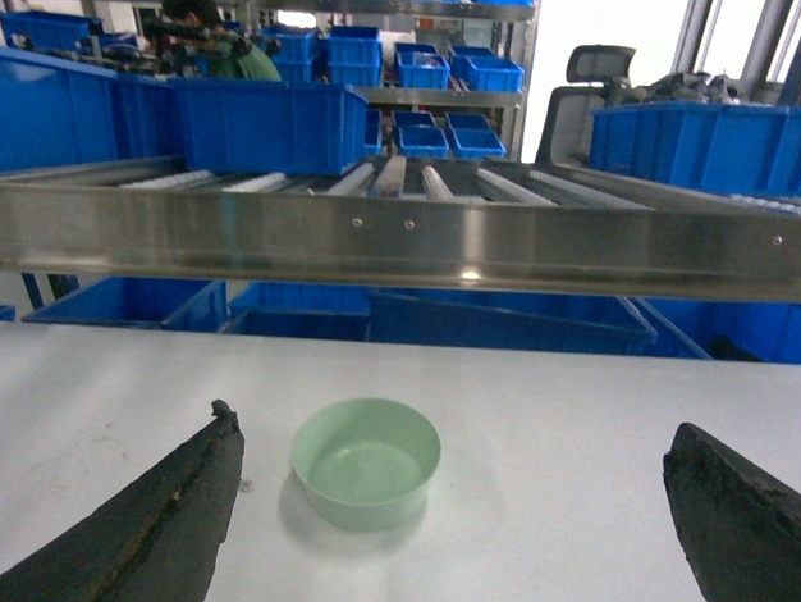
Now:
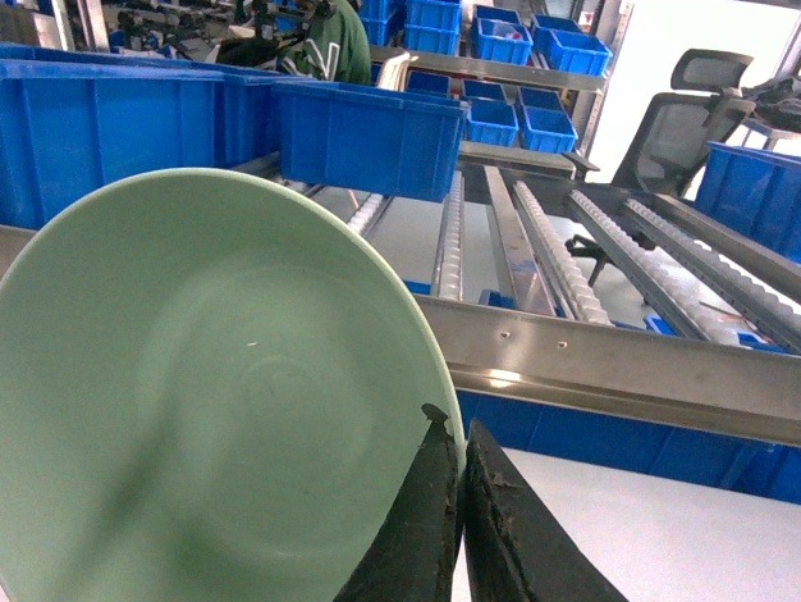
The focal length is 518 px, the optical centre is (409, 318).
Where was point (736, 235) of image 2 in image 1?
[614, 175]
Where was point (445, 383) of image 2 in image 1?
moved
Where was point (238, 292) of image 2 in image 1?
out of view
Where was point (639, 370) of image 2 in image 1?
[483, 243]
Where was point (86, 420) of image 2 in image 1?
out of view
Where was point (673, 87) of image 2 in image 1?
[569, 81]
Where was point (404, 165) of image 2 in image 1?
[300, 143]
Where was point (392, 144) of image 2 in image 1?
[285, 123]
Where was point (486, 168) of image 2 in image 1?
[394, 156]
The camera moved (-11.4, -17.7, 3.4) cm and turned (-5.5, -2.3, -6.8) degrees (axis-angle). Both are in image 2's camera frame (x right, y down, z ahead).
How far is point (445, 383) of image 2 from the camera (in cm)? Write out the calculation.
Same point in image 1: it moved, so can't triangulate
Depth ≈ 10.1 cm
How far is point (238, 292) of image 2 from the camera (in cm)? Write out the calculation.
Same point in image 1: out of view, so can't triangulate
Depth ≈ 14.5 cm
